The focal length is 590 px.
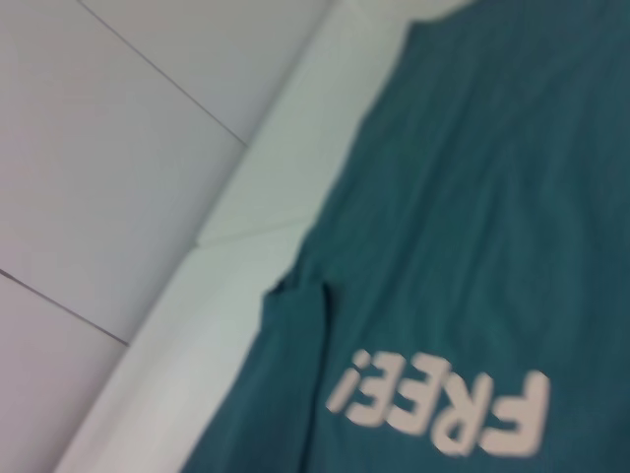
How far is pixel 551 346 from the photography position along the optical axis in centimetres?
33.6

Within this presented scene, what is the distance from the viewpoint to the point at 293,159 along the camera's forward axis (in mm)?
823

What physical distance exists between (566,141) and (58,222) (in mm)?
692

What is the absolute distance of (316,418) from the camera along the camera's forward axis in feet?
1.483

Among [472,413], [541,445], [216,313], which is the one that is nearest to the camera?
[541,445]

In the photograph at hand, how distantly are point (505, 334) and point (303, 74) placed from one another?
2.508 feet

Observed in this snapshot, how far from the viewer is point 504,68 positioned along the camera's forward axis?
0.550 metres

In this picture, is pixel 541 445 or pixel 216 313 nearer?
pixel 541 445

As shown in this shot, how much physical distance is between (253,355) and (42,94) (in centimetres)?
52.8

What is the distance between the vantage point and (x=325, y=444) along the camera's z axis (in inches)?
16.77

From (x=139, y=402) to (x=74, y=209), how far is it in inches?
12.25

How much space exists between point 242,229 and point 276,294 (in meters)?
0.223

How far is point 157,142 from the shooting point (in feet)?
3.097

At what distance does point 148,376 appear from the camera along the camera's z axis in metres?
0.746

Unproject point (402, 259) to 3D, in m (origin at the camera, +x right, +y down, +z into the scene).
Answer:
(0.067, 0.017, 0.489)

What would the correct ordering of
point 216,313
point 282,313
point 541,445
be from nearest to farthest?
point 541,445
point 282,313
point 216,313

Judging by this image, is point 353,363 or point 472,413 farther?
point 353,363

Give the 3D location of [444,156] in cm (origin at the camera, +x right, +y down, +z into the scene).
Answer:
(11.1, -7.4, 53.5)

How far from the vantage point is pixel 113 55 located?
90.5 cm

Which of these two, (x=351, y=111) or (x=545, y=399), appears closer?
(x=545, y=399)

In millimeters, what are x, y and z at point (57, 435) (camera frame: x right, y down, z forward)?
(-369, 275, 845)

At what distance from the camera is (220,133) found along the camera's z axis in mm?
1012

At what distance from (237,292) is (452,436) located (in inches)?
15.40
